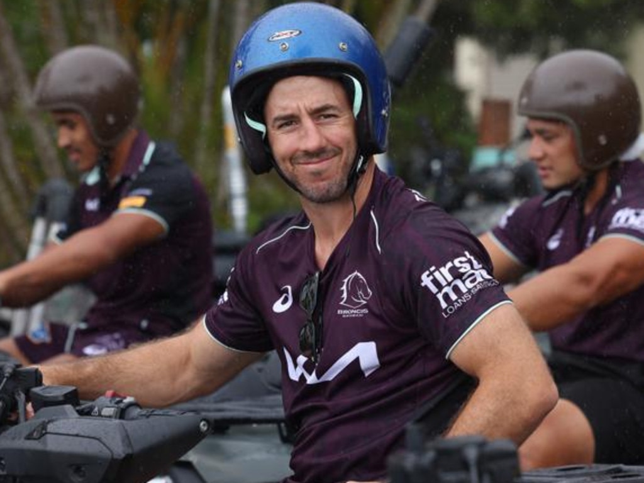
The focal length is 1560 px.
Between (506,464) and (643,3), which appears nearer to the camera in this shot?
(506,464)

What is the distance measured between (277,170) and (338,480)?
2.62ft

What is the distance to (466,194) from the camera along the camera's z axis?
11.2 meters

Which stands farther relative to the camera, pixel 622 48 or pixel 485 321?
pixel 622 48

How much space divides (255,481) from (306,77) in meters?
1.15

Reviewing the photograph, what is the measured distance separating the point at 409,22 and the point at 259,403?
2437 mm

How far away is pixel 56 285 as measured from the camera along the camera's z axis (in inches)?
241

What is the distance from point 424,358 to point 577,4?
11.1m

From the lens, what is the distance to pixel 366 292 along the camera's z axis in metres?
3.51

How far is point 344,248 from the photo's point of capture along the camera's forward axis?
3607 millimetres

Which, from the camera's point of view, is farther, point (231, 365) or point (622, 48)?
point (622, 48)

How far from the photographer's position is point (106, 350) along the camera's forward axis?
6.22 metres

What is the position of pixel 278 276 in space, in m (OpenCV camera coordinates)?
(-0.11, 0.09, 3.80)

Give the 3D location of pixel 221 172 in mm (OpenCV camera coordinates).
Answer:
(-765, -530, 11898)

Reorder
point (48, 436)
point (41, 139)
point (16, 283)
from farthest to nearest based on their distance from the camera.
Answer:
point (41, 139) > point (16, 283) > point (48, 436)

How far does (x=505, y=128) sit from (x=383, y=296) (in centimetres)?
1209

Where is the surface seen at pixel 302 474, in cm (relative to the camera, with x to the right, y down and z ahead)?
(-4, 54, 361)

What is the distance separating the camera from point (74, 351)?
635 cm

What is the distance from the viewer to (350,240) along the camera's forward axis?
3605 millimetres

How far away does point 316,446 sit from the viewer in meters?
3.57

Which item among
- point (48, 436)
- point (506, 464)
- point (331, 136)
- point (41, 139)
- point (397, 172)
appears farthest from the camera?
point (397, 172)

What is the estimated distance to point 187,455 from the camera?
171 inches

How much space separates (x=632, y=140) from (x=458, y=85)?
1063 cm
